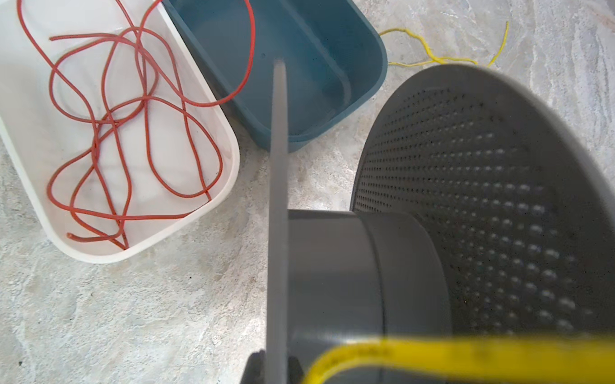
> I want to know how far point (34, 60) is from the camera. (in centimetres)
26.9
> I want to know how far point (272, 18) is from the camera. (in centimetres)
37.0
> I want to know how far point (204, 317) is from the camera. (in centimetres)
27.8
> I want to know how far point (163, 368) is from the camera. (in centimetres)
26.0
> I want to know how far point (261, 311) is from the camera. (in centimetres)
29.4
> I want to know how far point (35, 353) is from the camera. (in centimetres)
23.4
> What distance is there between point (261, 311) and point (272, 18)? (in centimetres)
31.8
